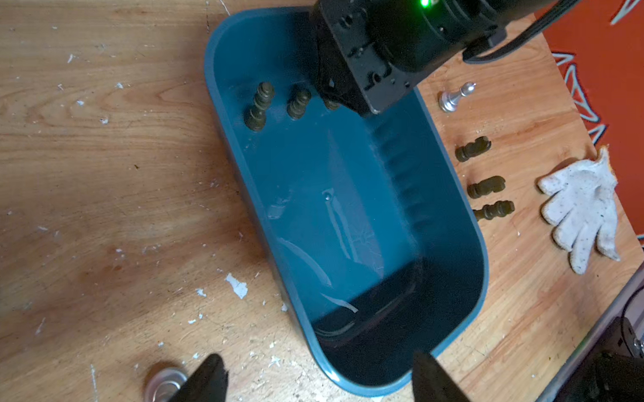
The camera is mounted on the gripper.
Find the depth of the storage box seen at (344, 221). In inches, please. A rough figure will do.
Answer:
10in
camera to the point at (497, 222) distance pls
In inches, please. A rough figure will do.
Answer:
14in
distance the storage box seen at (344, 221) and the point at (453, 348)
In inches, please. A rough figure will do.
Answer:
6in
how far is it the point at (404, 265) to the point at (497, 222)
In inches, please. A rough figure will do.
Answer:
6in
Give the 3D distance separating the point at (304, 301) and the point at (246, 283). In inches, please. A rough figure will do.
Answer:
2in
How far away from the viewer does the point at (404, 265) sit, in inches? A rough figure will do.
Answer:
11in
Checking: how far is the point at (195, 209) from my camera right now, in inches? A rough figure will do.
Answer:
8in
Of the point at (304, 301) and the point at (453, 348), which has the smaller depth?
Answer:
the point at (304, 301)
